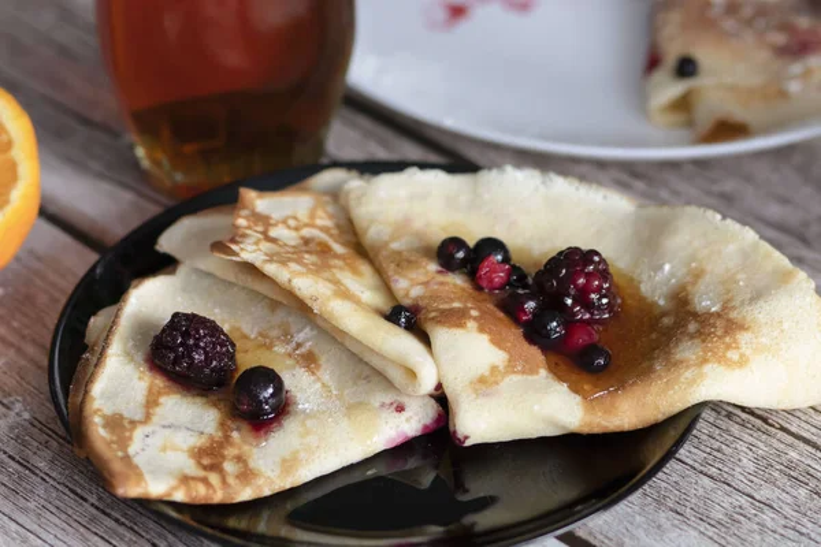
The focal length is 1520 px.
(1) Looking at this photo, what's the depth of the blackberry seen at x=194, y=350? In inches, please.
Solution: The blackberry seen at x=194, y=350 sits about 18.0 in away.
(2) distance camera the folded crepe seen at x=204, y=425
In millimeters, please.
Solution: It's roughly 451 mm from the lens.
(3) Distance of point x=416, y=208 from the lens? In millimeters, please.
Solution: I'd say 520 mm.
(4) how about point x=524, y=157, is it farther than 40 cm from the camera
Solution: yes
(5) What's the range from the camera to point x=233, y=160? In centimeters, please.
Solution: Around 60.4 cm.
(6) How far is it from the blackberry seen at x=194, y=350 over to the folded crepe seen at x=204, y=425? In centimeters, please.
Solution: Best guess: 2.3 cm.
